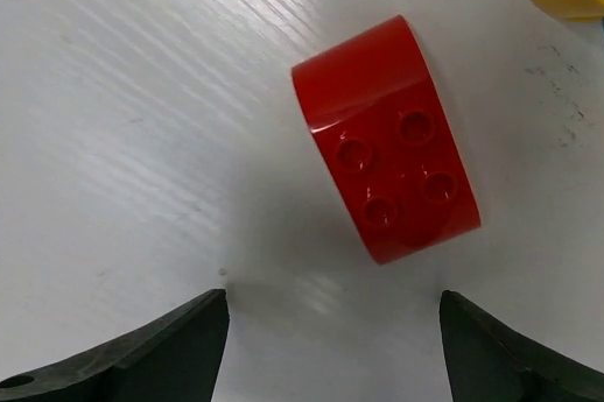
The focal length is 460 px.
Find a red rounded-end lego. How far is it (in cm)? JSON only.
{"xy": [371, 106], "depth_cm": 10.8}
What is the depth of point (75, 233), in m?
0.143
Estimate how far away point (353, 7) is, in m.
0.116
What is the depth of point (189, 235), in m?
0.143
